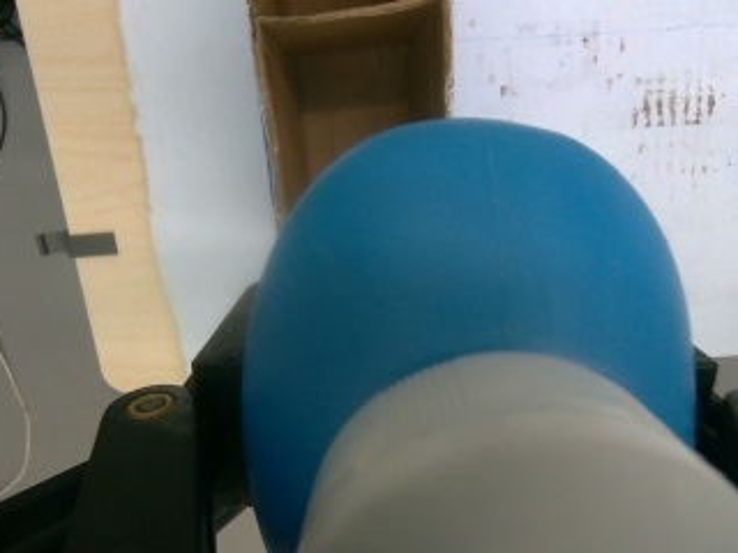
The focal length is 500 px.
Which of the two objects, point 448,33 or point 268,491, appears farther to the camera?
point 448,33

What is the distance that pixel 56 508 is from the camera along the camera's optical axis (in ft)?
0.258

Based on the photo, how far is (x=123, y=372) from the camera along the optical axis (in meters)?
0.492

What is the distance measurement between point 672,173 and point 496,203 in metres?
0.429

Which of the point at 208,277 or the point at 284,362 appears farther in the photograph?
the point at 208,277

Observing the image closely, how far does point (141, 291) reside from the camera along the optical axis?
468 millimetres

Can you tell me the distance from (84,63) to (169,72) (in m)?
0.073

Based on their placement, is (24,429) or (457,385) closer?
(457,385)

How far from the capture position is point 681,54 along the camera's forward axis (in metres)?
0.399

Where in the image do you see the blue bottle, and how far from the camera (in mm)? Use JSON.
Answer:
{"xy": [469, 300], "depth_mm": 76}

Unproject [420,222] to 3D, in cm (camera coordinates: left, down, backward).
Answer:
(-0.8, -0.9, -8.0)

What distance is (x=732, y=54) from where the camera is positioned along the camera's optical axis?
1.311ft

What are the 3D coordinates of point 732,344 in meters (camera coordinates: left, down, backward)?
(-0.352, 0.066, -0.473)

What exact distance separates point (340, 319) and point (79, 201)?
45.1cm

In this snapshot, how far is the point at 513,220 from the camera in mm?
79

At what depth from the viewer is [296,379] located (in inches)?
3.19

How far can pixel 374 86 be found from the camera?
40.2cm

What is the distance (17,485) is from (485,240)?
5.289 ft
